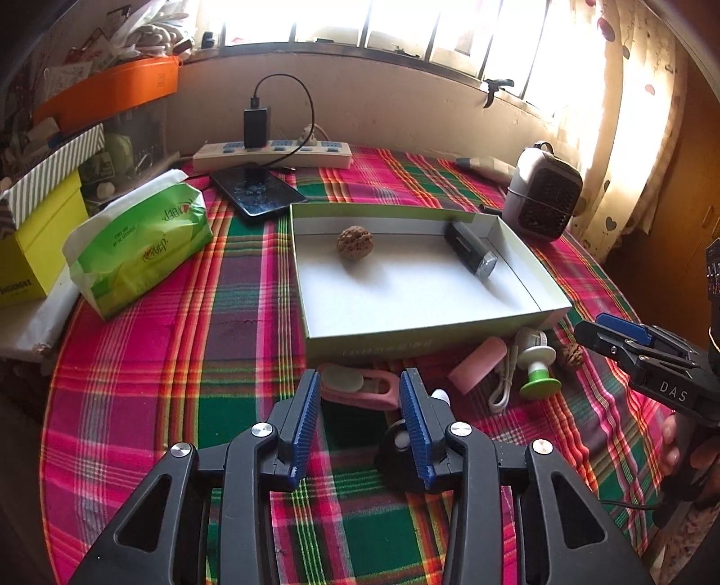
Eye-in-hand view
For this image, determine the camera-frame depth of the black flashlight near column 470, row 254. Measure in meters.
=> Roughly 0.256 meters.
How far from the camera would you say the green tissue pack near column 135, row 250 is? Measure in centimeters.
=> 16.7 centimeters.
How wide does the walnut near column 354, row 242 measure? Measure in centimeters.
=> I'd say 3.2 centimeters.
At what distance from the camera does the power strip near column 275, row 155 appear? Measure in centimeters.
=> About 35.9 centimeters from the camera.
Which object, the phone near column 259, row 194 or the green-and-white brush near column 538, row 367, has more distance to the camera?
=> The phone is deeper.
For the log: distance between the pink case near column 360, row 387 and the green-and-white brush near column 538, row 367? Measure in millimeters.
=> Straight line: 133 millimeters.
